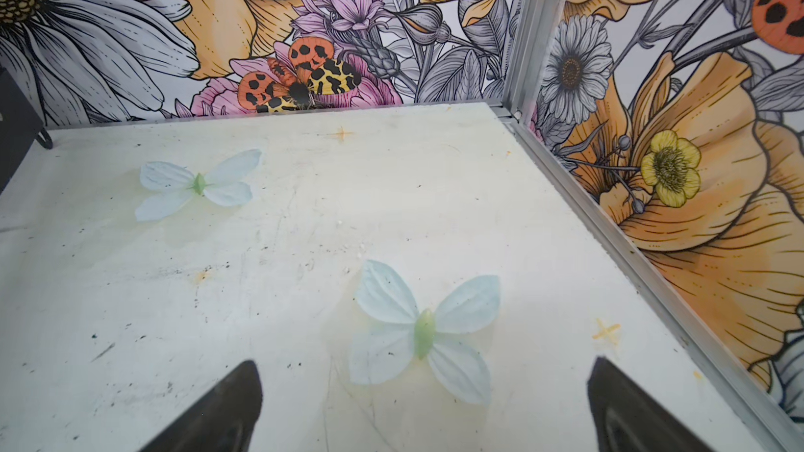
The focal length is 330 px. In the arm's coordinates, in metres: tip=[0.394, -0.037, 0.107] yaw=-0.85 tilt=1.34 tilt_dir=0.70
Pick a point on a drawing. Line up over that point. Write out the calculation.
Drawing: pixel (415, 333)
Where the gripper would land: below the picture
Gap right in the picture ≈ 0.003 m
Gap up in the picture ≈ 0.068 m
Picture right, in the arm's axes = (cos(yaw), sin(yaw)) = (cos(-0.85), sin(-0.85)) = (0.660, -0.751)
Picture up, in the arm's axes = (-sin(yaw), cos(yaw)) = (0.751, 0.660)
Move = gap right * picture right + gap up * picture up = 0.003 * (0.660, -0.751) + 0.068 * (0.751, 0.660) = (0.053, 0.043) m
Target = tip + move = (0.394, -0.037) + (0.053, 0.043) = (0.447, 0.006) m
Distance to move = sqrt(0.053^2 + 0.043^2) = 0.068 m
Lined up before the move (within 0.02 m)? 0.068 >= 0.02, so no
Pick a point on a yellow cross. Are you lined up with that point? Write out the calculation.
Yellow cross: pixel (605, 333)
Where the gripper would land: below the picture
Gap right in the picture ≈ 0.131 m
Gap up in the picture ≈ 0.070 m
Picture right, in the arm's axes = (cos(yaw), sin(yaw)) = (cos(-0.85), sin(-0.85)) = (0.660, -0.751)
Picture up, in the arm's axes = (-sin(yaw), cos(yaw)) = (0.751, 0.660)
Move = gap right * picture right + gap up * picture up = 0.131 * (0.660, -0.751) + 0.070 * (0.751, 0.660) = (0.139, -0.052) m
Target = tip + move = (0.394, -0.037) + (0.139, -0.052) = (0.533, -0.089) m
Distance to move = sqrt(0.139^2 + (-0.052)^2) = 0.148 m
Lined up (within 0.02 m)? 0.148 >= 0.02, so no
